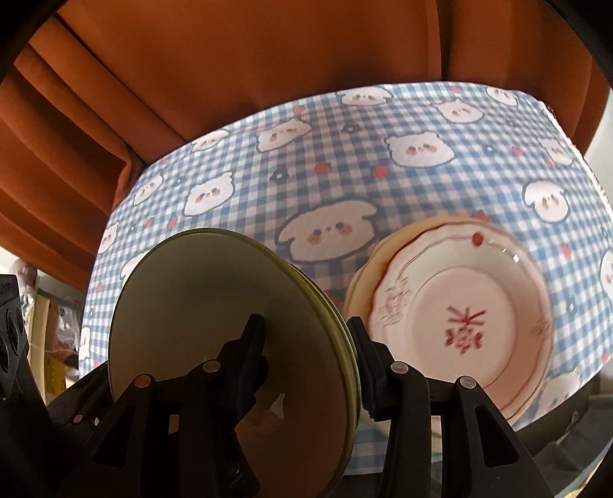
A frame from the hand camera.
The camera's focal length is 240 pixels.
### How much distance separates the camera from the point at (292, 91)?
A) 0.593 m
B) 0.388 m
B) 0.388 m

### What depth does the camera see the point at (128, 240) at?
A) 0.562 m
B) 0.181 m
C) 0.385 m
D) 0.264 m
C) 0.385 m

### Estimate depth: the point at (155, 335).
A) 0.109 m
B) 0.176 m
A) 0.109 m

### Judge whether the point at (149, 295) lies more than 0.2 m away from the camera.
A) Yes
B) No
B) No

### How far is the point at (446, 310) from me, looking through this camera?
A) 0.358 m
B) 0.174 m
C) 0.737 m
B) 0.174 m

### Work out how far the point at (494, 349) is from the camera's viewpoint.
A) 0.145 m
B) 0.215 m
A) 0.145 m

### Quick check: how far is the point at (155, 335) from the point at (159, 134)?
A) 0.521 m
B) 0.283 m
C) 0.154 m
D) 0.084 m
A) 0.521 m

